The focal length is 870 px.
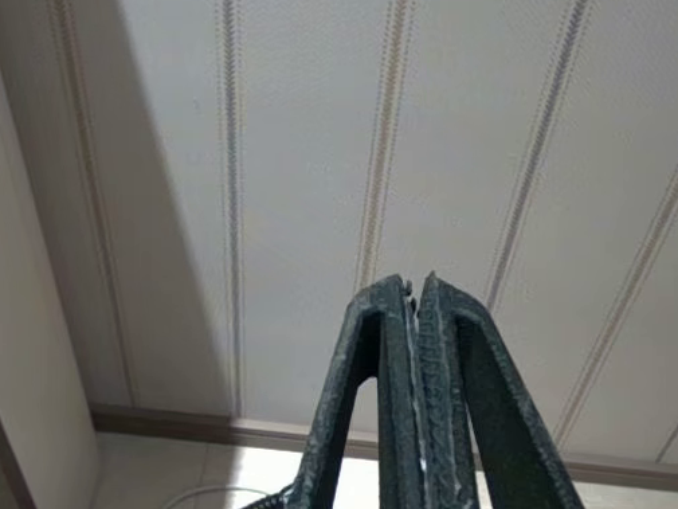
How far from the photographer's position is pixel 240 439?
1.030 m

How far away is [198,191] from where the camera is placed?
2.517ft

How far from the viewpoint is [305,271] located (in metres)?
0.821

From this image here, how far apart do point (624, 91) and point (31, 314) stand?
51.9cm

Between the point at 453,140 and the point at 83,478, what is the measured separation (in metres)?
0.564

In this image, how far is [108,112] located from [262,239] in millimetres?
178

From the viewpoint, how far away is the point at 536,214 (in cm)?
72.7

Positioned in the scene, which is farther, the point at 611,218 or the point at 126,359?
the point at 126,359

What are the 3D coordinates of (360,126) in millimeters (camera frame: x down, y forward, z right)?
(-99, 691, 16)

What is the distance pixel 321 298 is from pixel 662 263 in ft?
1.037

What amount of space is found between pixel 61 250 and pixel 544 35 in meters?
0.494

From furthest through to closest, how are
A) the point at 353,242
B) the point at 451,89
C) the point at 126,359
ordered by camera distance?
the point at 126,359
the point at 353,242
the point at 451,89

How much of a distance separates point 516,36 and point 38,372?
0.498 m

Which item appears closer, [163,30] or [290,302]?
[163,30]

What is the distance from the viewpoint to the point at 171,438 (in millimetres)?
1035

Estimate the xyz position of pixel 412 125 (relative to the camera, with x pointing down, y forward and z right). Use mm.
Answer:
(-99, 684, 57)

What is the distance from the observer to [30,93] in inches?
27.95

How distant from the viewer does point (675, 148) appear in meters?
0.655

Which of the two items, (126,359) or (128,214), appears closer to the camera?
(128,214)

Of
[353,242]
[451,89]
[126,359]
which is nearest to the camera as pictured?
[451,89]

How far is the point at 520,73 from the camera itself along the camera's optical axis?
636mm

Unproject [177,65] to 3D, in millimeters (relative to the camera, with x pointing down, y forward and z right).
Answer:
(-144, 677, -125)

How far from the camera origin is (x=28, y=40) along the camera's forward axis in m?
0.675
